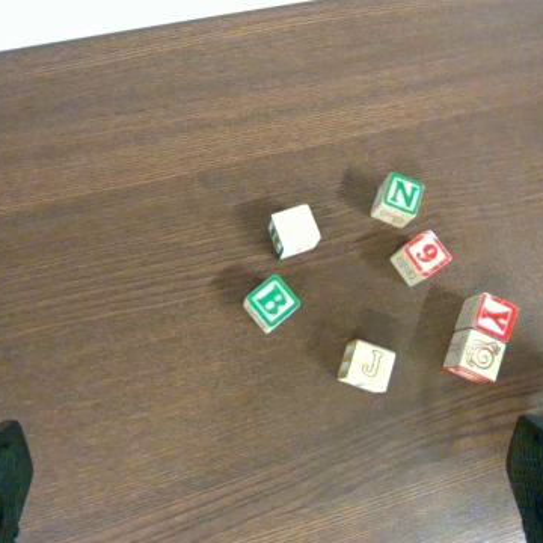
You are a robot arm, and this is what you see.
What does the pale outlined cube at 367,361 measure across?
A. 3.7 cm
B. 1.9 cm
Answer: A
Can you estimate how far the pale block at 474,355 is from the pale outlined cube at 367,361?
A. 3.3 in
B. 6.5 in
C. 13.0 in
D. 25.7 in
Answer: A
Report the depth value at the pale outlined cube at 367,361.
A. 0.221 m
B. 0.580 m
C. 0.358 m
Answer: C
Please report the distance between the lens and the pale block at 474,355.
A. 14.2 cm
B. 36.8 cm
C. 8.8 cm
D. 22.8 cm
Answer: B
